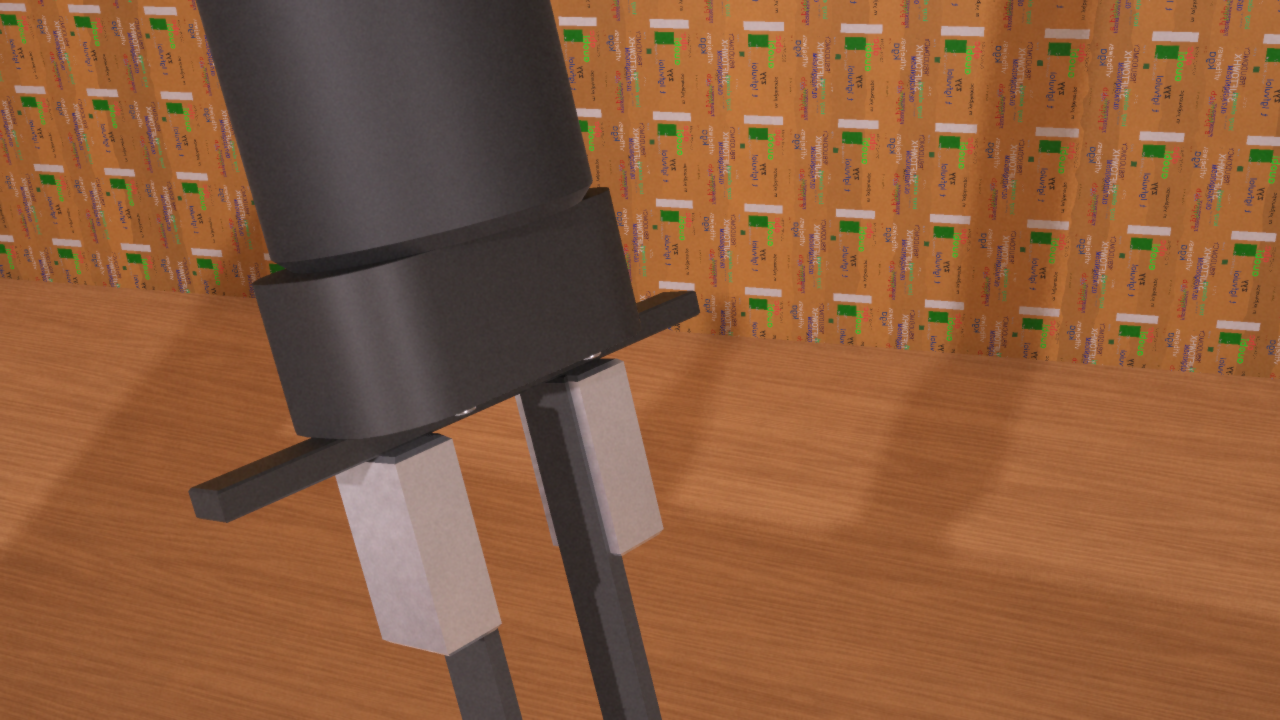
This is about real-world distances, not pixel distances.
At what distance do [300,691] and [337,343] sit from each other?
167.0cm

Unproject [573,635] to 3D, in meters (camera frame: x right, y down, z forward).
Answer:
(-0.089, 0.370, 1.902)

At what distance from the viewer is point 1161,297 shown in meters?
2.448

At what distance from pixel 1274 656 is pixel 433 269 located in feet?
5.954

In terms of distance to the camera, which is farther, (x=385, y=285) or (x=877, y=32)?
(x=877, y=32)

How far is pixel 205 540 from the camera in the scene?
7.020ft

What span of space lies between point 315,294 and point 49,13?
280.2cm

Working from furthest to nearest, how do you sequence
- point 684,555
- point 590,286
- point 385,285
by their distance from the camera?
point 684,555, point 590,286, point 385,285

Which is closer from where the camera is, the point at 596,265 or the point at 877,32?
the point at 596,265

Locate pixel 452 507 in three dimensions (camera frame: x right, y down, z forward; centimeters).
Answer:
(-3.6, 2.8, 27.2)

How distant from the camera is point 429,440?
0.271 metres

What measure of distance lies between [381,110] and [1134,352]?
244.0cm

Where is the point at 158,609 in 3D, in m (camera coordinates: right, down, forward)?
(-0.677, 0.351, 1.989)

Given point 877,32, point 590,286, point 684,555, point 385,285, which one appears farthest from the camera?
point 877,32

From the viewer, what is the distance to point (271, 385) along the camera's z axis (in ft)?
8.472

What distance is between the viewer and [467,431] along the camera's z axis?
2.405 metres

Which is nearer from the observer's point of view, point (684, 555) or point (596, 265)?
point (596, 265)

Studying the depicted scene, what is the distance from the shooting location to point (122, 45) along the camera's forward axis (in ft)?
8.990

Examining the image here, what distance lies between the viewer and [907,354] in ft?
8.517

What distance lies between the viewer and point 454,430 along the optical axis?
2.409m

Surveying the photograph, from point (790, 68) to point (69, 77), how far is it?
4.722 ft

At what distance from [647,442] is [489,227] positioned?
2.100 m

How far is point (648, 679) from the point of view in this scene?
31.4cm
